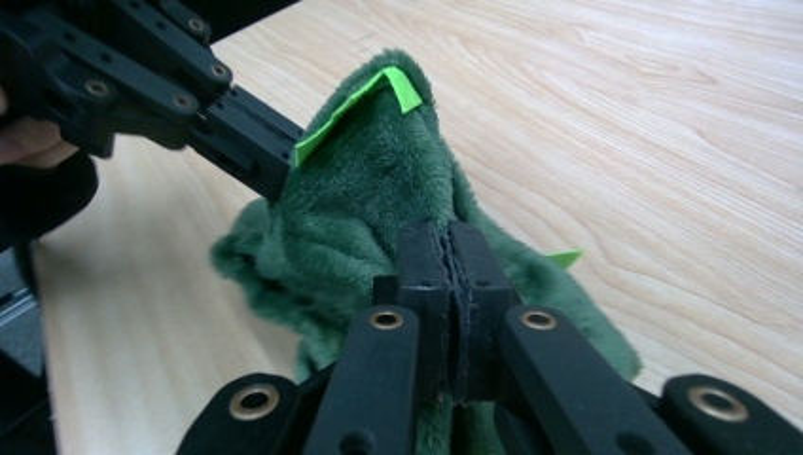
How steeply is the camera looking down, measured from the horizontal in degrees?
50
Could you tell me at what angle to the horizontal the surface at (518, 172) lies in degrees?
0
